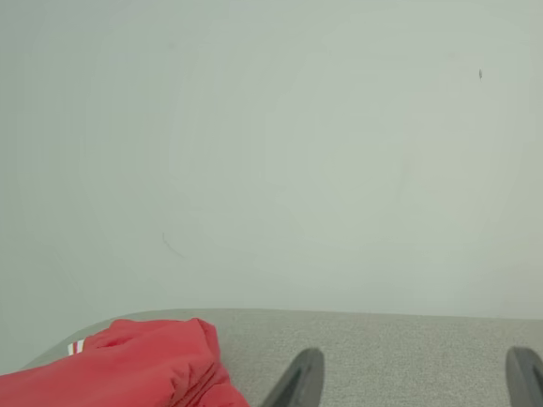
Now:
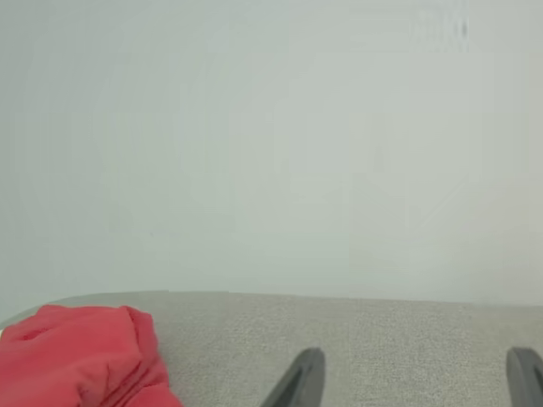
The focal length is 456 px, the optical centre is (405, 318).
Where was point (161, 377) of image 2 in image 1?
[225, 378]
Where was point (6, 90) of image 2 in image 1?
[74, 132]
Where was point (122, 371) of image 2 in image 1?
[200, 370]
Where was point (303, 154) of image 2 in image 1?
[335, 185]
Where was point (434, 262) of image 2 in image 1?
[454, 281]
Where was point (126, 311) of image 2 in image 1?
[196, 323]
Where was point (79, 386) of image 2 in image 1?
[172, 380]
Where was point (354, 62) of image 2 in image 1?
[381, 104]
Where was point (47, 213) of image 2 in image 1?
[106, 239]
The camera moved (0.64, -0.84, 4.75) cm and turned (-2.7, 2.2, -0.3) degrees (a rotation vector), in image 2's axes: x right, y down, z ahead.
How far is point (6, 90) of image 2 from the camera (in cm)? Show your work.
Same point in image 1: (74, 132)
Lens distortion: too large to triangulate
Depth ≈ 46.9 cm
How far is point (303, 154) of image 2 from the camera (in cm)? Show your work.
Same point in image 1: (335, 185)
Lens distortion: small
Without the rotation = (335, 185) rotated by (2.7, -2.2, 0.3) degrees = (317, 160)
Parallax in x = 317 − 303 = 14 px
Pixels from centre = 317 − 405 = -88 px
Depth = (focal length × move right − pixels from centre × move ahead) ÷ parallax = (456 × 0.64 − (-88) × 4.75) ÷ 14 = (291.84 − (-418)) ÷ 14 = 709.84 ÷ 14 = 50.7 cm
